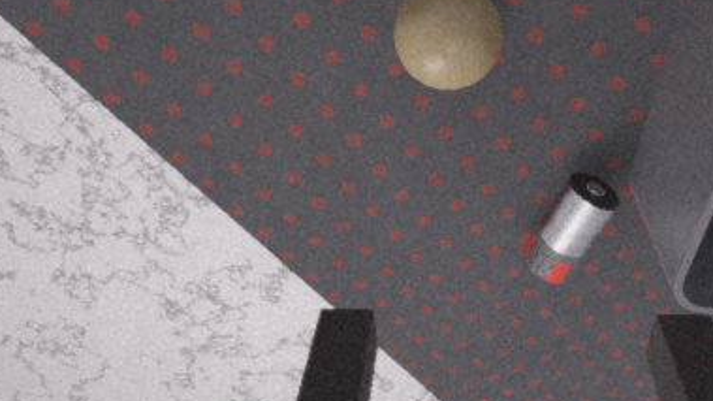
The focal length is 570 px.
Query: Could you estimate how far the surface at [550, 332] is from the camera?
Result: 32.8cm from the camera.
Query: checking depth order, the ball at pixel [448, 34] or the surface at [653, 132] nearer the camera?
Result: Should be the ball at pixel [448, 34].
Query: From this vantage point, how far off is the battery at pixel [570, 226]?
Result: Estimated at 24.5cm.
Query: How much distance separates the camera from the surface at [130, 93]?
Result: 26.6cm from the camera.
Query: Looking at this photo, would you say the surface at [87, 298] is nearer to the camera than the surface at [64, 176]? Answer yes or no.
Result: No
